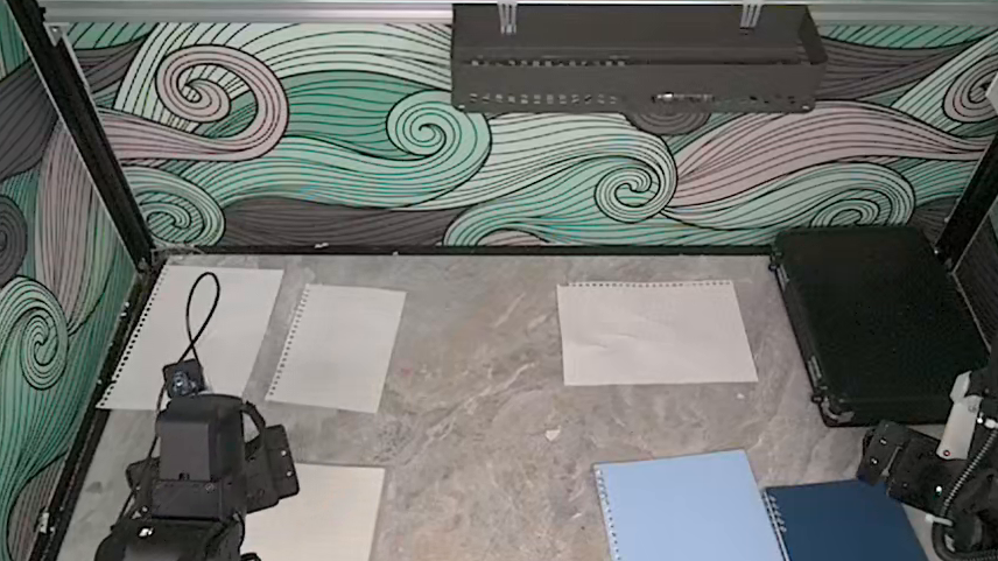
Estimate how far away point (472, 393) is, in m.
1.07
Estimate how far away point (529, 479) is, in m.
1.00
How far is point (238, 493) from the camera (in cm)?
69.5
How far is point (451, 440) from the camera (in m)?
1.03
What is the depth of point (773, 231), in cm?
124.1
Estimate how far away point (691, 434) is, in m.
1.04
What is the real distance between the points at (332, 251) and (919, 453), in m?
0.81
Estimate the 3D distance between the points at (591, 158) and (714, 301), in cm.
26.2
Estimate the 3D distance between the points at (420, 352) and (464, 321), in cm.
7.7
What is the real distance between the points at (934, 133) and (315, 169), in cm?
84.1
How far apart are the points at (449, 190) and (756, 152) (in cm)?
42.7
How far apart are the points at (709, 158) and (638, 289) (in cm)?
20.5
